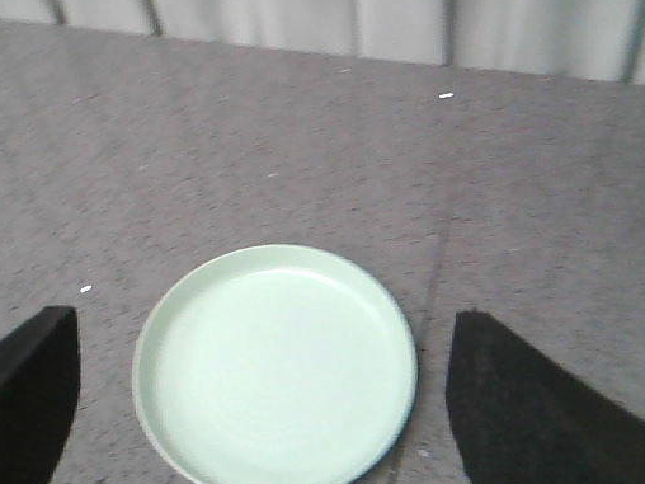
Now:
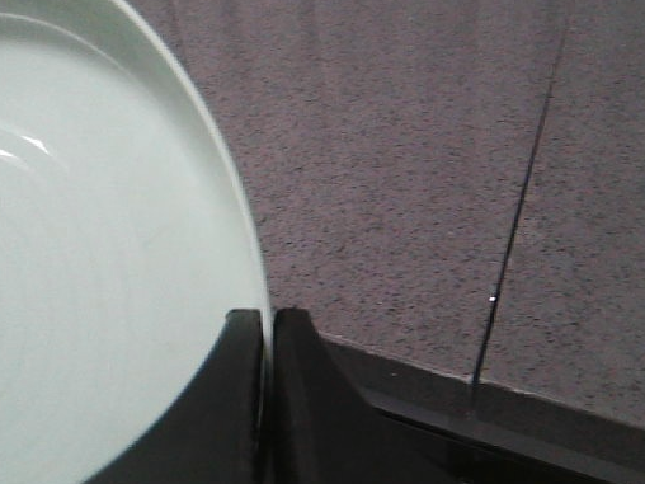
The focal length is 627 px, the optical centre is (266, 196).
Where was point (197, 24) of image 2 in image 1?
[13, 166]
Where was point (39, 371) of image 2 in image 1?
out of view
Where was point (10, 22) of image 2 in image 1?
out of view
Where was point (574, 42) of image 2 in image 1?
[451, 243]
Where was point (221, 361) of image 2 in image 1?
on the gripper
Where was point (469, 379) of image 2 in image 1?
out of view
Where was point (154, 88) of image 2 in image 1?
out of view
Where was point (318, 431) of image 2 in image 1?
on the gripper
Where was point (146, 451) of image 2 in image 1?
on the gripper
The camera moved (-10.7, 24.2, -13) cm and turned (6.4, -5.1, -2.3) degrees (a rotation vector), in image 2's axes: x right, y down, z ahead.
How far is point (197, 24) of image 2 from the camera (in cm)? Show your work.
In image 1: (13, 166)
Lens distortion: small
Corrected for the turn = (13, 166) rotated by (-6.4, 5.1, 2.3) degrees = (76, 227)
Disparity in y = 227 - 24 = 203 px
Pixels from centre = 227 - 196 = 31 px
Depth = (focal length × move down - pixels from centre × move ahead) / disparity = (627 × 24.2 - 31 × (-13)) / 203 = (15173.4 - (-403)) / 203 = 15576.4 / 203 = 76.7 cm
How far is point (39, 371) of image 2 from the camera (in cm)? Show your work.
In image 1: out of view, so can't triangulate
Estimated depth ≈ 15.8 cm
